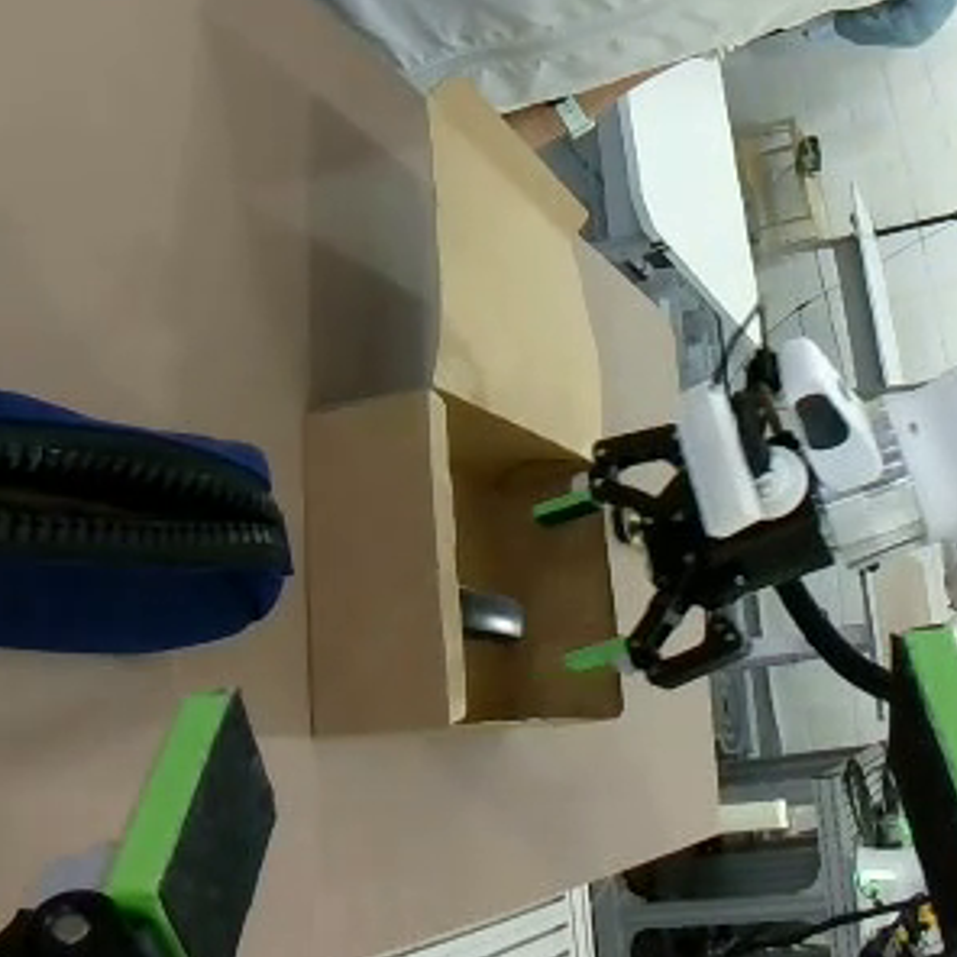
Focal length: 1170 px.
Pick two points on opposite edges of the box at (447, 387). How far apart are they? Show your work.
Physical span ≈ 39.5 cm
Edge pixels: (430, 102), (467, 722)
Span in pixels = sqrt((467 - 430)^2 + (722 - 102)^2) = 621 px
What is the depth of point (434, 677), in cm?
57.7
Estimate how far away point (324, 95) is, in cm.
73.4
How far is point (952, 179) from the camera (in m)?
4.333
